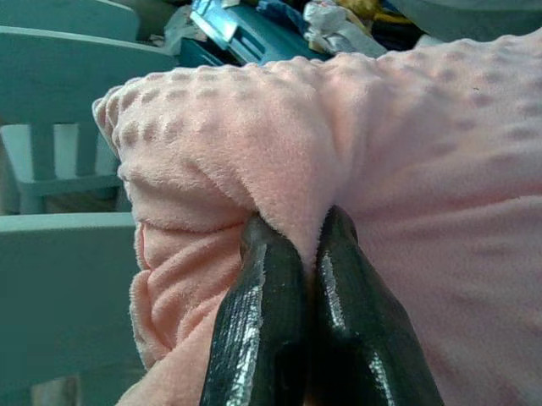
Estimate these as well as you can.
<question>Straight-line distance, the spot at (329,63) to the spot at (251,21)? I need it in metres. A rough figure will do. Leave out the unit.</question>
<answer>0.72</answer>
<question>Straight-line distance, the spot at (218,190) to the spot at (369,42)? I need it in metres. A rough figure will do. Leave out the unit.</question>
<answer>0.73</answer>
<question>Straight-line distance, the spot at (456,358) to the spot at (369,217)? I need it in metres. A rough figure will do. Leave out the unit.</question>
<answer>0.04</answer>
